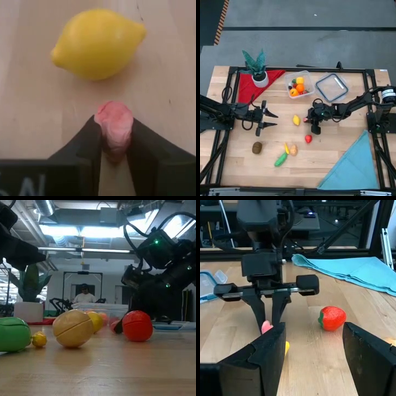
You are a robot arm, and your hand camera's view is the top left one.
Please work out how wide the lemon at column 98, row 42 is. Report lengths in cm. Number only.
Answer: 4.6
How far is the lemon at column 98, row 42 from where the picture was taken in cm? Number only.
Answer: 10.0
